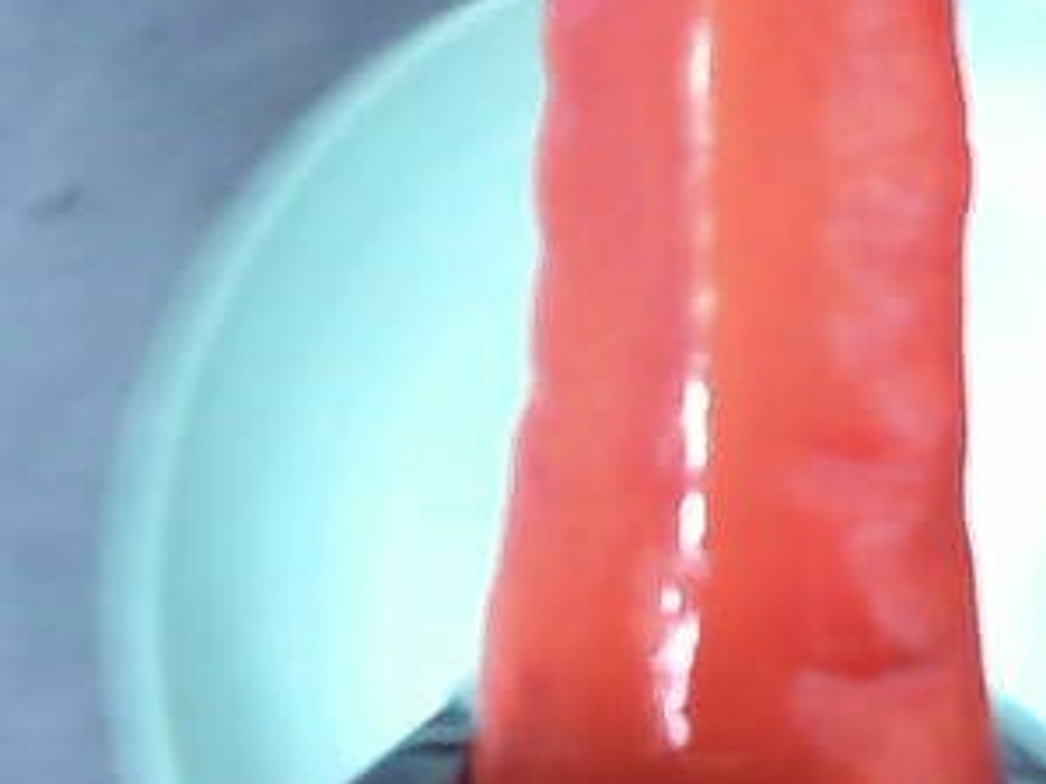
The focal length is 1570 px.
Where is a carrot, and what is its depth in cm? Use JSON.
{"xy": [736, 750], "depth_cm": 9.7}
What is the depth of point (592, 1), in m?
0.112
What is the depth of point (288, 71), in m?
0.295
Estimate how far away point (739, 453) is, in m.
0.099
